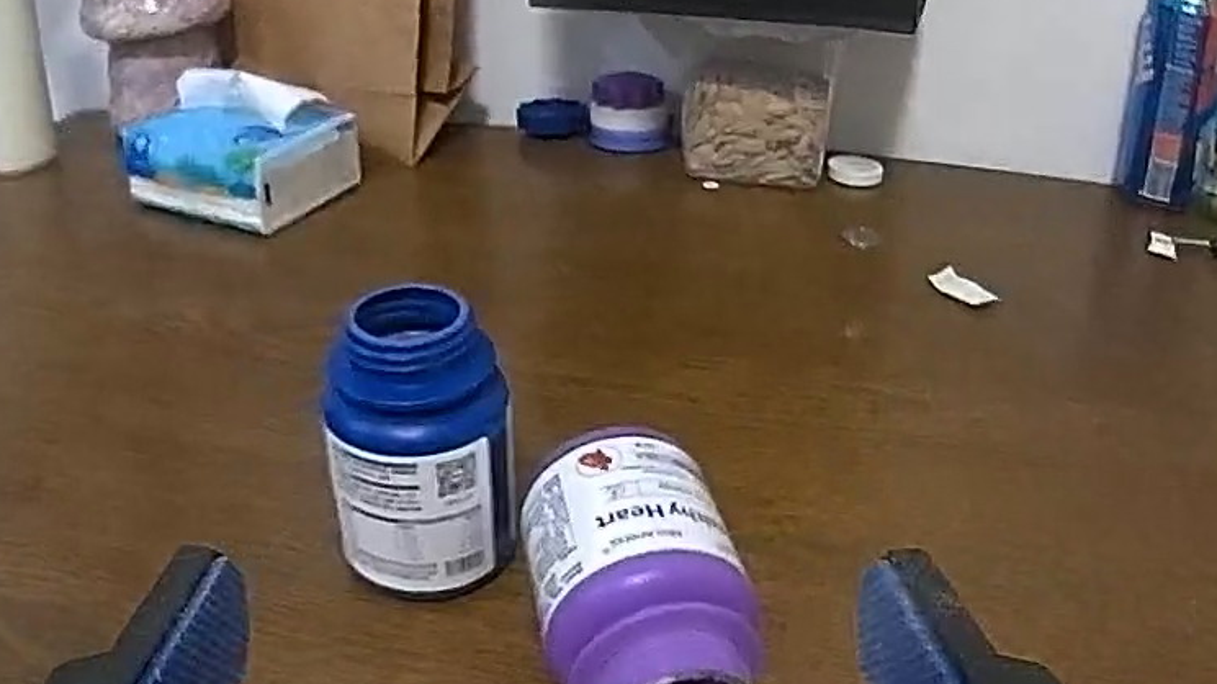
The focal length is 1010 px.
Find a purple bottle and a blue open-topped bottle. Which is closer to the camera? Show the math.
Purple bottle: at (643, 589), depth ≈ 26.0 cm
Blue open-topped bottle: at (417, 442), depth ≈ 30.5 cm
Compare the depths: 26.0 < 30.5
Answer: purple bottle
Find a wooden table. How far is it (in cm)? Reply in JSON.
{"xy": [897, 455], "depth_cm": 40.3}
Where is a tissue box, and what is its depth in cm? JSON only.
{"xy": [242, 161], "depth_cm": 59.8}
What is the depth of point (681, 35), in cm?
74.3
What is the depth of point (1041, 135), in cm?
69.7
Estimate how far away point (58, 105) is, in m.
0.91
